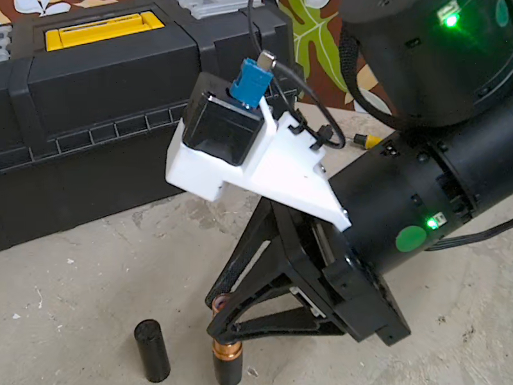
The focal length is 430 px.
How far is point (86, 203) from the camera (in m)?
0.480
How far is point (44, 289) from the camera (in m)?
0.426
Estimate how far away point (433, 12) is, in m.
0.153
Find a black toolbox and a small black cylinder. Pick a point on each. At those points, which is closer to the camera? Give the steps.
Black toolbox: pixel (36, 111), depth ≈ 40.8 cm
Small black cylinder: pixel (148, 333), depth ≈ 31.6 cm
Comparison: 31.6 < 40.8
Closer to the camera: small black cylinder
